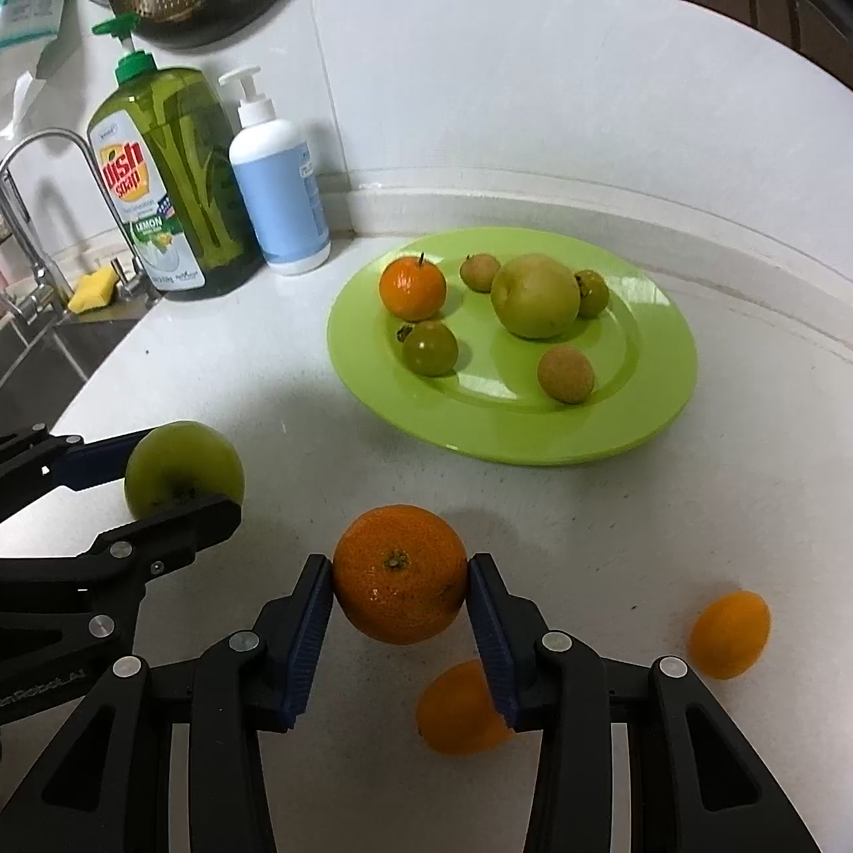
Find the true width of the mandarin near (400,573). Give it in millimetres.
37 millimetres, roughly.
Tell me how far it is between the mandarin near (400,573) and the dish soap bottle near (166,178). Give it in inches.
Just about 12.4 inches.
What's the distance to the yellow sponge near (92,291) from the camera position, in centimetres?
Estimated at 40.3 centimetres.
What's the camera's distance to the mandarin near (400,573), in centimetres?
Roughly 10.3 centimetres.
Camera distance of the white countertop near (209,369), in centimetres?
Around 25.6 centimetres.
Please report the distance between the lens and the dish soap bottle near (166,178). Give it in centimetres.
Its depth is about 21.6 centimetres.
